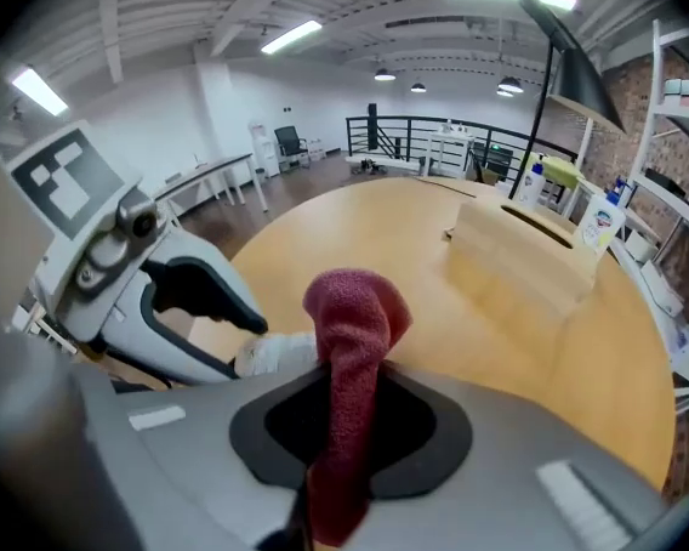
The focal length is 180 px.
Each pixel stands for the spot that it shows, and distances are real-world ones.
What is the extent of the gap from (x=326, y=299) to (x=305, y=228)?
0.319 m

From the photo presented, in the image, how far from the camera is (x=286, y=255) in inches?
12.89

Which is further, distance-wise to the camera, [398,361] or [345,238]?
[345,238]

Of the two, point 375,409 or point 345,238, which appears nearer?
point 375,409

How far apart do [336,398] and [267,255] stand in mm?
307

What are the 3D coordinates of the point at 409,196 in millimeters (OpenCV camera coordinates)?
(175, -217, 454)

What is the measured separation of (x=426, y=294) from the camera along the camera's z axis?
23.2cm

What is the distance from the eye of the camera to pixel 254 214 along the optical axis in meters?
2.394

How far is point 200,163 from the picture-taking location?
8.556ft

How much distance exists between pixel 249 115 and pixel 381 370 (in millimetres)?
4620

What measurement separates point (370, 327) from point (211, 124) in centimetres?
436.7

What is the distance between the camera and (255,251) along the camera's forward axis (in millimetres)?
349

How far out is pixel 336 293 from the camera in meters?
0.094

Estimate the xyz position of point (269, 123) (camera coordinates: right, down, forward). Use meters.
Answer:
(-1.649, -3.233, 3.090)

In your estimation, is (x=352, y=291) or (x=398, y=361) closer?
(x=352, y=291)

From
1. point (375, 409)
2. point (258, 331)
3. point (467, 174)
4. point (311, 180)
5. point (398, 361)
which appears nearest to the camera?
point (375, 409)

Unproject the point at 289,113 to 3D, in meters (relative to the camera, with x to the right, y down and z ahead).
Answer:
(-1.301, -3.623, 3.219)

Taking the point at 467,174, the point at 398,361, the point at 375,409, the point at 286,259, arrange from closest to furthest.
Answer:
the point at 375,409, the point at 398,361, the point at 286,259, the point at 467,174

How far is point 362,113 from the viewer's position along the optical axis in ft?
12.649

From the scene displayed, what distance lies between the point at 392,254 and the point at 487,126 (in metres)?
3.347

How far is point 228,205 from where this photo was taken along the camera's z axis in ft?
9.285

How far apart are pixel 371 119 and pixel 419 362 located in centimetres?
443.2

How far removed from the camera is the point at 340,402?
0.258 ft
